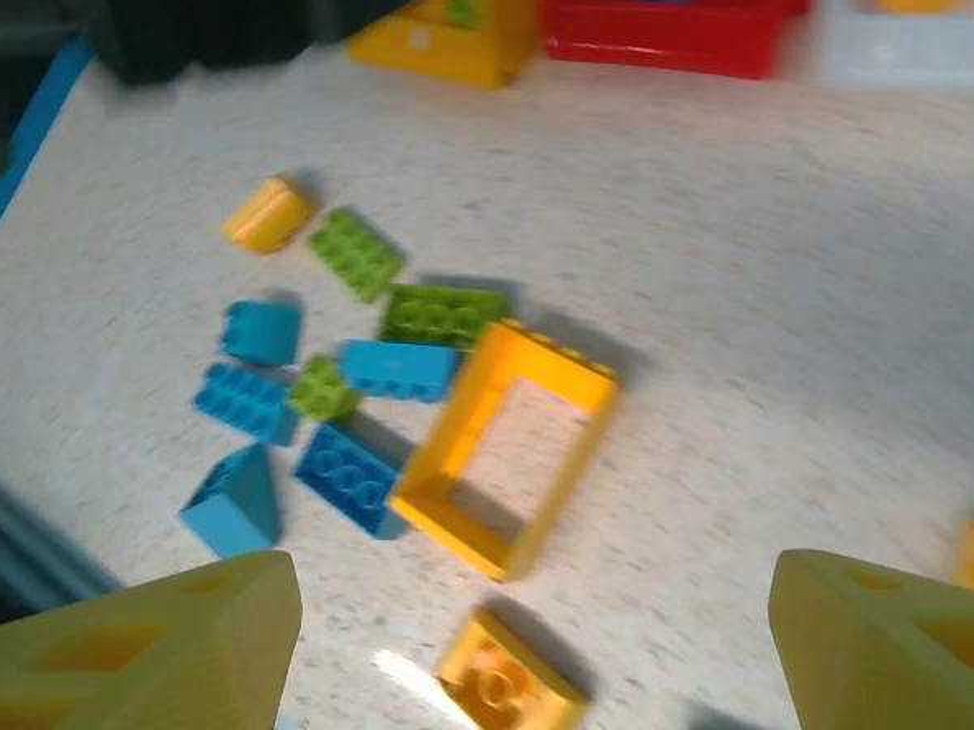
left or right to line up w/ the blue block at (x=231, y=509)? left
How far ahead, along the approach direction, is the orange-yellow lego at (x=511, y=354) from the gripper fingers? approx. 204 millimetres
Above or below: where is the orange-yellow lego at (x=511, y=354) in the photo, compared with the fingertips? above
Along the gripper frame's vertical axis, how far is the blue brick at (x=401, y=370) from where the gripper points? 76 millimetres down
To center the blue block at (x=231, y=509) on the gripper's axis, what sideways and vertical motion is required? 150 millimetres to the left, 146 millimetres down
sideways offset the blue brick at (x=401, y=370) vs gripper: 60 millimetres to the left
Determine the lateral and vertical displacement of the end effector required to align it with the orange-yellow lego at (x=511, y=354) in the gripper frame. 8 millimetres to the left, 68 millimetres down
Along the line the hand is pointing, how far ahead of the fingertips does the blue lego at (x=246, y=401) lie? approx. 236 millimetres
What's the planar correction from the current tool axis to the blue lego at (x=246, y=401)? 157 millimetres to the left, 114 millimetres down
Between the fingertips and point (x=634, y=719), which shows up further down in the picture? point (x=634, y=719)
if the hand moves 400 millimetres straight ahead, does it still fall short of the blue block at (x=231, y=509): no
